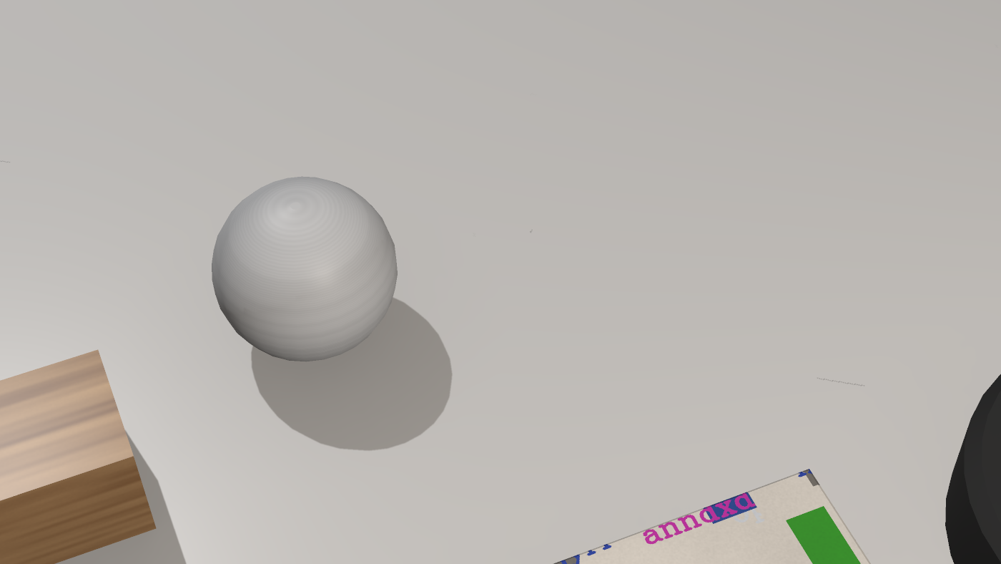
(1) Please report the distance between the lens and the ball seen at (304, 269). (Unit: cm)
Solution: 48 cm
(2) Determine the additional camera distance of the surface at (344, 84) over the surface at (514, 497). (Unit: cm)
Solution: 12 cm
(3) How far is the ball seen at (304, 269) from the surface at (514, 497), in cm?
Solution: 9 cm
(4) What's the distance from my viewpoint to the surface at (8, 555), in cm?
Solution: 47 cm
